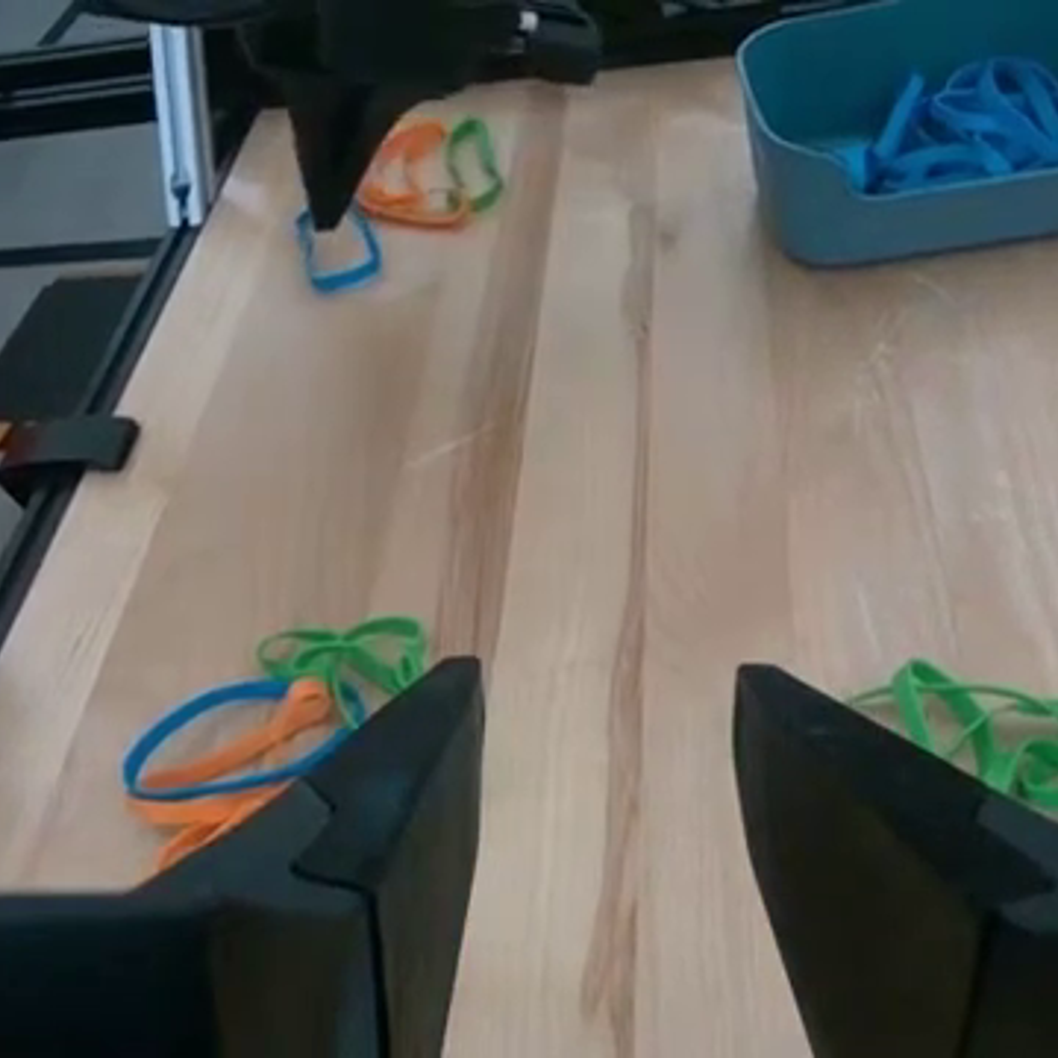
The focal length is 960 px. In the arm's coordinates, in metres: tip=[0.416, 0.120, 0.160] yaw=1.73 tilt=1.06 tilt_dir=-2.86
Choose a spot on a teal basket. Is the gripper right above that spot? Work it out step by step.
Teal basket: pixel (827, 63)
Spot straight below the gripper: (711, 1021)
Offset right in the picture ~ 0.094 m
Offset up in the picture ~ 0.360 m
Picture right, in the arm's axes = (cos(yaw), sin(yaw)) = (cos(1.73), sin(1.73)) = (-0.159, 0.987)
Picture up, in the arm's axes = (-sin(yaw), cos(yaw)) = (-0.987, -0.159)
Move = offset right * picture right + offset up * picture up = 0.094 * (-0.159, 0.987) + 0.360 * (-0.987, -0.159) = (-0.370, 0.036) m
New position = tip + move = (0.416, 0.120) + (-0.370, 0.036) = (0.046, 0.156) m
Distance to move = sqrt((-0.370)**2 + 0.036**2) = 0.372 m
Lined up (within 0.02 m)? 0.372 >= 0.02, so no
